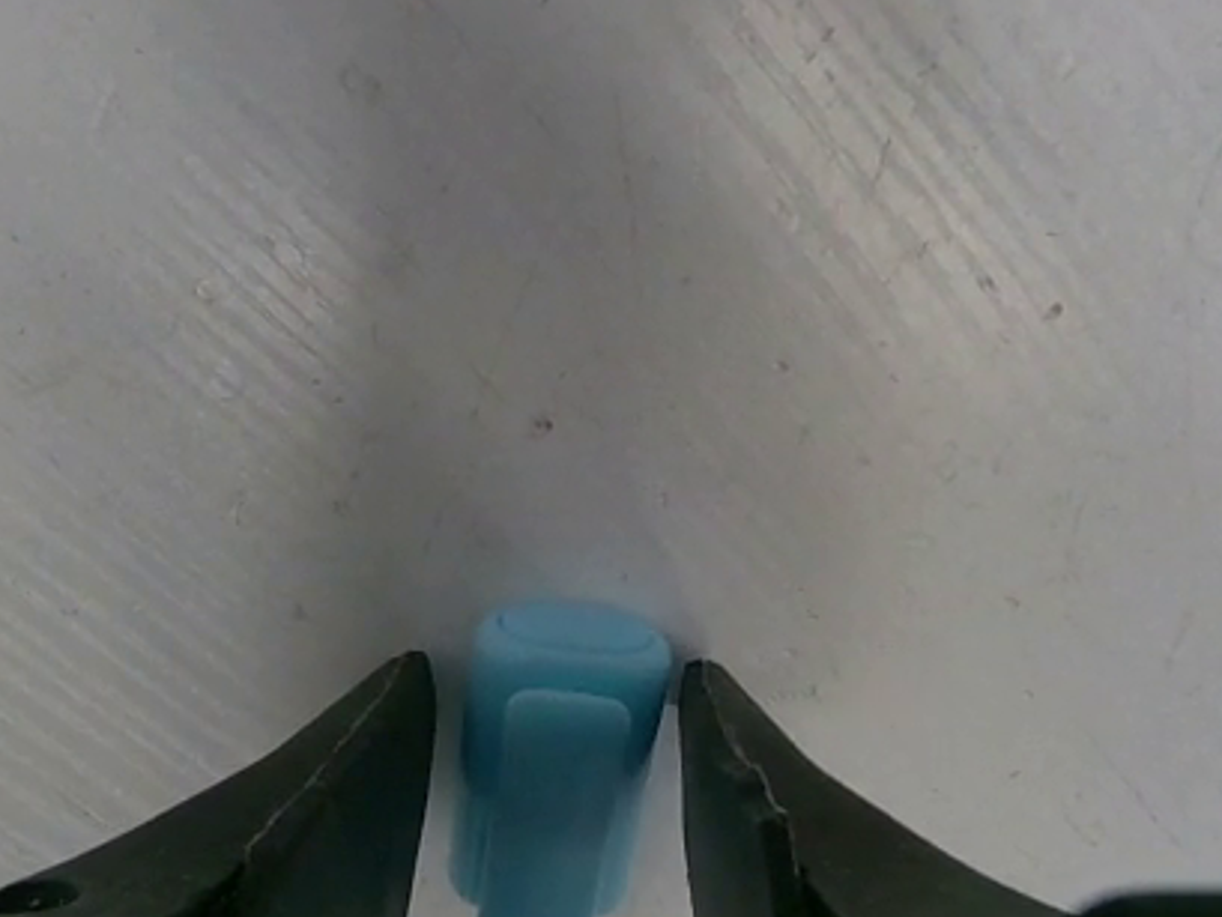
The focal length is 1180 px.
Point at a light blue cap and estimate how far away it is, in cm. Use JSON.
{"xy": [566, 694], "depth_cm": 13.3}
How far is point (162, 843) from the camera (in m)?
0.086
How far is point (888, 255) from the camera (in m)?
0.126
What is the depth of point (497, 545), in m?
0.141
